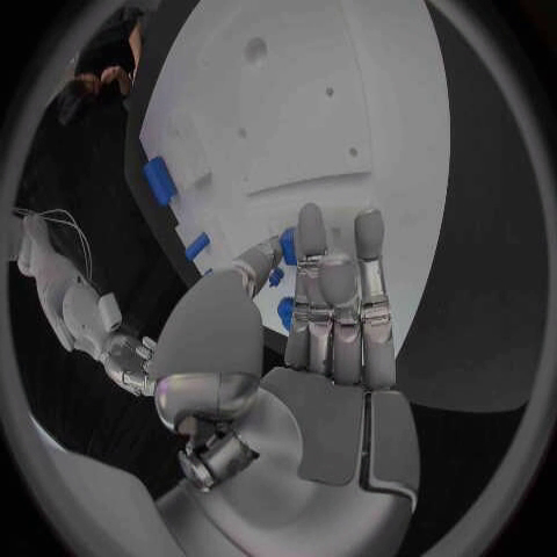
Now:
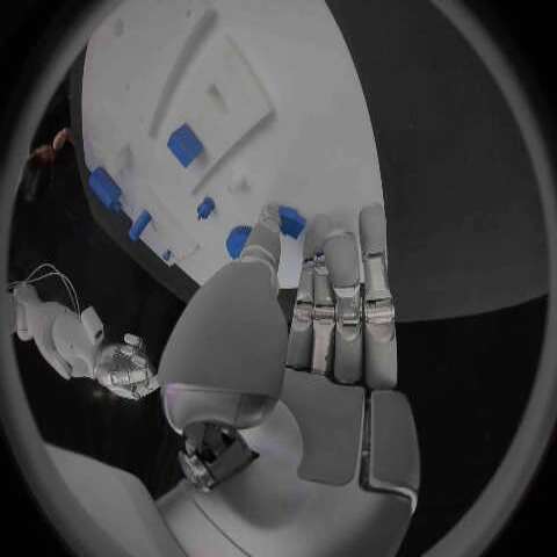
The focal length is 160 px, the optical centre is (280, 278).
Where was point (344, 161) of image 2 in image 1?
[397, 313]
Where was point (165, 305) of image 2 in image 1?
[169, 288]
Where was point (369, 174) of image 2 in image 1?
[408, 324]
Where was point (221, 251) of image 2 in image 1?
[266, 303]
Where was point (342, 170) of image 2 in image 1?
[394, 316]
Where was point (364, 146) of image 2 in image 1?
[414, 312]
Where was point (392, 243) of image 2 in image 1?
[403, 355]
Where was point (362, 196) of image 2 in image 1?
[397, 332]
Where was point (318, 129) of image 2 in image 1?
[393, 292]
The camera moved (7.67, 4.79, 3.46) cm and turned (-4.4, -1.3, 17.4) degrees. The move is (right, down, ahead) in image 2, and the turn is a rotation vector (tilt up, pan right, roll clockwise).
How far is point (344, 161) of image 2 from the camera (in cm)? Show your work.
In image 1: (397, 313)
Lens distortion: too large to triangulate
Estimated depth ≈ 9.7 cm
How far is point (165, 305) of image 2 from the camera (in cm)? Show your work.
In image 1: (169, 288)
Lens distortion: too large to triangulate
Estimated depth ≈ 78.6 cm
